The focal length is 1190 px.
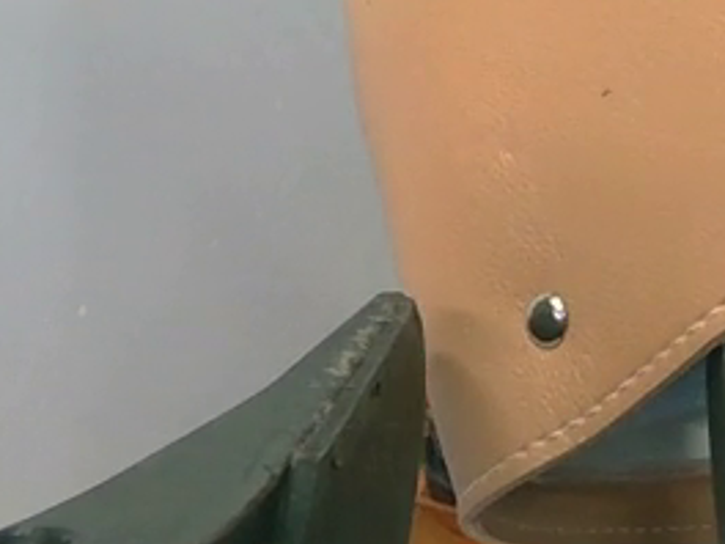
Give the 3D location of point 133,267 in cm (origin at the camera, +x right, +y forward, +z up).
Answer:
(-15.3, 86.0, 0.4)

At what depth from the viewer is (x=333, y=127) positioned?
92.8 cm

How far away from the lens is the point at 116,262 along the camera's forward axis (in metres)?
0.855

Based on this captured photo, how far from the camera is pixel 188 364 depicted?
0.886 metres

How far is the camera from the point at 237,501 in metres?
0.087

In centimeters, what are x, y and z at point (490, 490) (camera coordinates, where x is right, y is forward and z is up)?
(1.6, 14.6, -2.6)

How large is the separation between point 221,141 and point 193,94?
38 mm

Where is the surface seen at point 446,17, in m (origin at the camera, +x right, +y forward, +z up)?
(0.012, 0.160, 0.035)

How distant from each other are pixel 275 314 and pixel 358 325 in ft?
2.575

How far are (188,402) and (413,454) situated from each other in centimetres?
76.6

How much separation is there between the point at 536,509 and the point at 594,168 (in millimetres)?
47

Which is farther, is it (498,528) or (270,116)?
(270,116)

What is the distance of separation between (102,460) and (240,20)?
1.057 feet

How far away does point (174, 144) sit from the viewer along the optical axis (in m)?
0.868

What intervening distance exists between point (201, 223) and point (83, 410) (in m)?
0.149

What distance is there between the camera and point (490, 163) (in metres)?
0.152

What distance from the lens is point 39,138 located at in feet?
2.706

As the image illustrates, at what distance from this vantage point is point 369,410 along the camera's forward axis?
111mm

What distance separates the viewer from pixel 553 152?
14.4 centimetres
